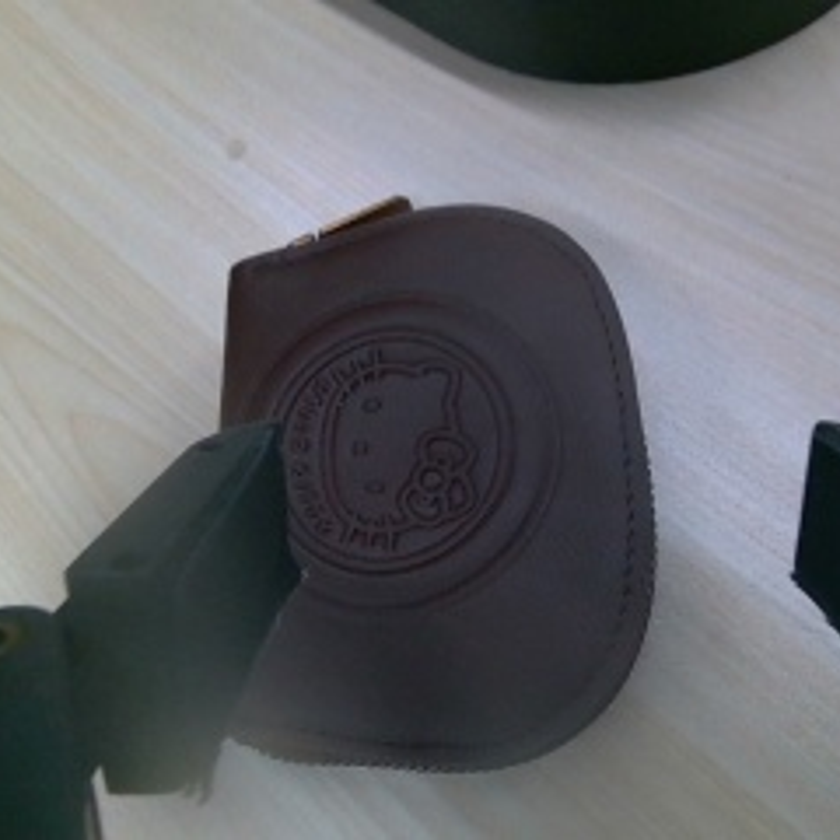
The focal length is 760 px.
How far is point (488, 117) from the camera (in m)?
0.190
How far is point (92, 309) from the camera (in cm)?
20.0
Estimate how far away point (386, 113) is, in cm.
19.6
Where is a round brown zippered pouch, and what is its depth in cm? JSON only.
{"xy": [432, 351], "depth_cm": 14.8}
